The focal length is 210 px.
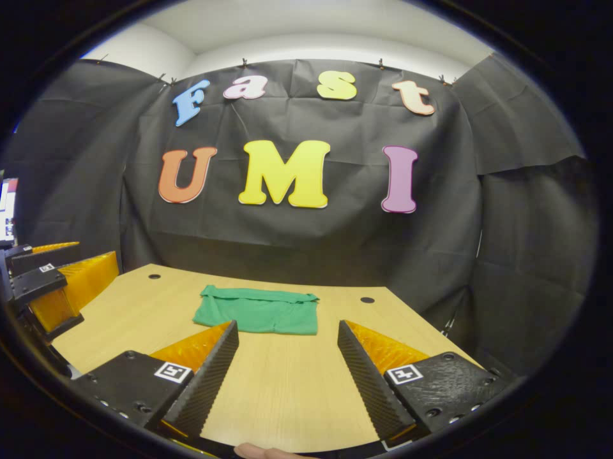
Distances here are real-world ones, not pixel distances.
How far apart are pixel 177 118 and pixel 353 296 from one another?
1.31 m

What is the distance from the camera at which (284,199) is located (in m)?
0.77

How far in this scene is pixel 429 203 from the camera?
2.408ft

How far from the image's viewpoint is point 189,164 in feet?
2.58

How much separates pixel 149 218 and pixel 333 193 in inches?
33.67

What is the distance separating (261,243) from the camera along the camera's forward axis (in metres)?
0.77

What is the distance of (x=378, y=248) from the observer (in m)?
0.78

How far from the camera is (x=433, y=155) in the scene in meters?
0.72

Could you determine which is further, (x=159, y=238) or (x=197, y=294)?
(x=159, y=238)

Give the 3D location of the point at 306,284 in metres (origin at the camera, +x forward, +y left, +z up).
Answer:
(0.826, -0.001, -0.260)

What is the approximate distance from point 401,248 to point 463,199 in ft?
1.37

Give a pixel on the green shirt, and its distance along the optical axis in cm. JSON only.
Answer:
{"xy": [258, 310], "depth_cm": 54.7}

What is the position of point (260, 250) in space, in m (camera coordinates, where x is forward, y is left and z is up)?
(0.777, 0.176, -0.091)

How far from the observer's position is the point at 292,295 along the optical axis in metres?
0.69

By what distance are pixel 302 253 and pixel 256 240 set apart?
0.19 metres

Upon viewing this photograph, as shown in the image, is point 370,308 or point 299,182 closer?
point 370,308

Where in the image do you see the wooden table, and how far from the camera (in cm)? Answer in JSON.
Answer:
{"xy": [290, 383], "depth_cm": 28.1}

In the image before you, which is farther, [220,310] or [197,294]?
[197,294]

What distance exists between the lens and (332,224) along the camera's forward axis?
752mm
